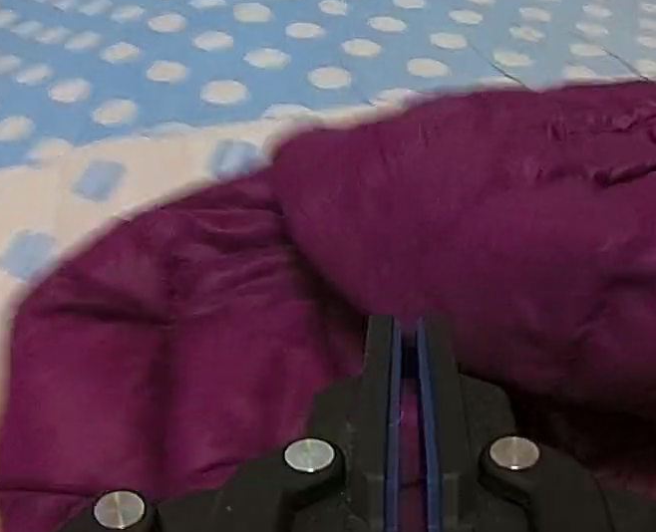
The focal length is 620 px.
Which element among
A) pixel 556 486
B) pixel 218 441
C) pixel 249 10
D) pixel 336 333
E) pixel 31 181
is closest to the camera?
pixel 556 486

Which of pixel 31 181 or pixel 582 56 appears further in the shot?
pixel 582 56

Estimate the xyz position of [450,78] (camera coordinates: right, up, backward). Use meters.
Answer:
(0.084, 0.129, -0.404)

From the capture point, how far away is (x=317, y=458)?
0.079m

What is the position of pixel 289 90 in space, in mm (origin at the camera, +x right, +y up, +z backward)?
(-26, 113, -389)

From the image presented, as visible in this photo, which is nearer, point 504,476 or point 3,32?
point 504,476

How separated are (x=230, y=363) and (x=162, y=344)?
0.026 meters

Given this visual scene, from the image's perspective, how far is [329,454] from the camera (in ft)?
0.261

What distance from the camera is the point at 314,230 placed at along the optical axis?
0.224 metres

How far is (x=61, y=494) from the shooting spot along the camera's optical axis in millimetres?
155

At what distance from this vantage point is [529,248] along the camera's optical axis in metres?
0.170

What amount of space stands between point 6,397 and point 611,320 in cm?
18.5

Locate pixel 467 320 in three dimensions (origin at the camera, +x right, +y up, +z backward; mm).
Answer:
(40, -16, -176)

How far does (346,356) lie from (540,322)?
70 millimetres

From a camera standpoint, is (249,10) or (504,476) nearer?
(504,476)

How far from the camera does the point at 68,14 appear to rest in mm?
517

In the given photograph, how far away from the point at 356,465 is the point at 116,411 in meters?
0.126

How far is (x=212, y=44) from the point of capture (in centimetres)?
44.5

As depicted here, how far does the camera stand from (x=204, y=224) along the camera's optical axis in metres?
0.257

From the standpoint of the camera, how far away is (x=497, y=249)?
0.175 metres

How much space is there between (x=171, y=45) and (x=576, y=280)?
1.274 feet

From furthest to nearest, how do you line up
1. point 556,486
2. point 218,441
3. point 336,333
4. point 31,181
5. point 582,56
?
point 582,56 → point 31,181 → point 336,333 → point 218,441 → point 556,486
